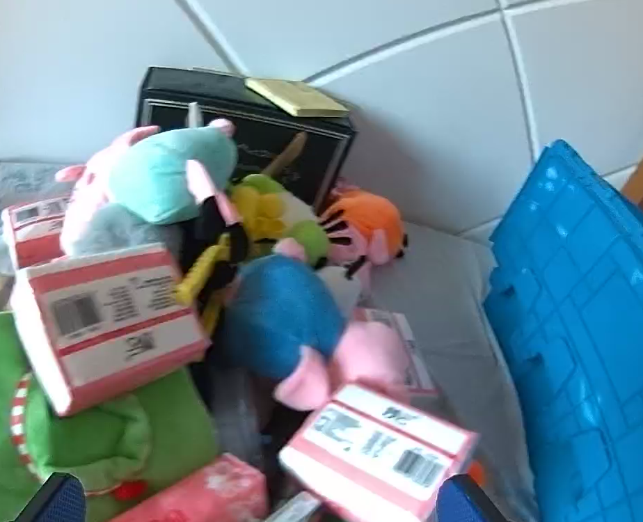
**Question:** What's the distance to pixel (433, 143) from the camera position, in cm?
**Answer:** Close to 73.0 centimetres.

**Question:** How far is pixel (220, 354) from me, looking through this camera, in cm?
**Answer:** Maybe 35.8 centimetres.

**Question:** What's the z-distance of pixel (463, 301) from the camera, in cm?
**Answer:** Estimated at 68.5 centimetres.

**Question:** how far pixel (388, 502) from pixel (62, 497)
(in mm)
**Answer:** Approximately 216 millimetres.

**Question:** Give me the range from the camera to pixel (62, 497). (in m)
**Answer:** Depth: 0.078 metres.

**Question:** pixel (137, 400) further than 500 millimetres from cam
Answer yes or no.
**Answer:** No

